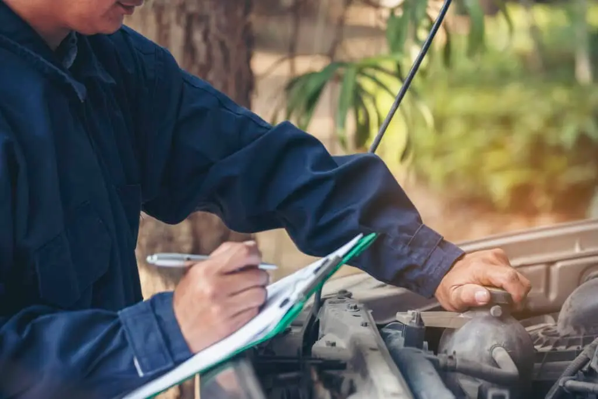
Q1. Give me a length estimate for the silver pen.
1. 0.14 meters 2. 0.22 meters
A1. 1

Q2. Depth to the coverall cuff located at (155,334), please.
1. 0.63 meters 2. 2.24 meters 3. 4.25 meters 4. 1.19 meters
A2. 4

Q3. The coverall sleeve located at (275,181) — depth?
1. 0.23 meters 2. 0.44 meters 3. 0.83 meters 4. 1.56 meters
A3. 4

